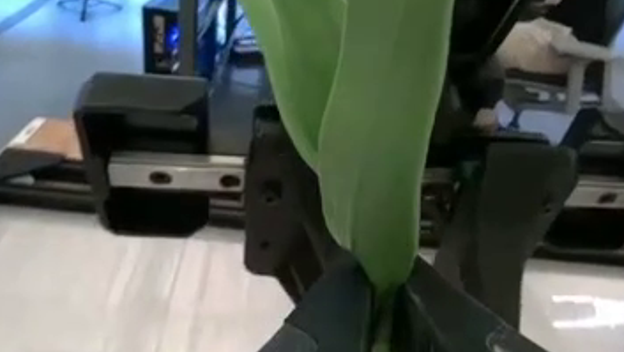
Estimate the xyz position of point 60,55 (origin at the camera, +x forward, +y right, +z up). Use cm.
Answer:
(304.2, -131.8, 63.3)

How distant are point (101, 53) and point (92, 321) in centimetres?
293.9

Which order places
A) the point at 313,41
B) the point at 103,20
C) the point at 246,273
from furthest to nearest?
the point at 103,20 > the point at 246,273 > the point at 313,41

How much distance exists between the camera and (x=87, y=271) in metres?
0.490

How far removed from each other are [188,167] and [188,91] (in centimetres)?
2.1

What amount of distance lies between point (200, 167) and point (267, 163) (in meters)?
0.021

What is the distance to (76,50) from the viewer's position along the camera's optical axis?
311.7 cm

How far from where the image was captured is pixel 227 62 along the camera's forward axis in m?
2.877

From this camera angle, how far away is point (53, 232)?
0.527 meters

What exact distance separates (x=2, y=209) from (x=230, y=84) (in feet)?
7.483

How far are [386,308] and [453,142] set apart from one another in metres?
0.091

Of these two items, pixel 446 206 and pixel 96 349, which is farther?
pixel 96 349

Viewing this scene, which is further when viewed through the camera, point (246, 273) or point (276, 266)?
point (246, 273)

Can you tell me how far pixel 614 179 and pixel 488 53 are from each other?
59mm

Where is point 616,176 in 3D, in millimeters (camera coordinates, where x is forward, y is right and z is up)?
(177, 96, 0)

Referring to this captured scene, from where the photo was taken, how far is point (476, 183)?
0.532 feet

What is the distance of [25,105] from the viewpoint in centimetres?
251.4

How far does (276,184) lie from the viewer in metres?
0.157

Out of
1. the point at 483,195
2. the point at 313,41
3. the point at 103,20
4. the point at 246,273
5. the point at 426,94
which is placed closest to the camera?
the point at 426,94

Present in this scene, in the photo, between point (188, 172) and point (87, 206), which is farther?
point (87, 206)

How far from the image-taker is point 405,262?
0.097m

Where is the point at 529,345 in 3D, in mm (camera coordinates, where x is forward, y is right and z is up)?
(68, 26, -21)

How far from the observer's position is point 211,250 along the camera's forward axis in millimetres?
536
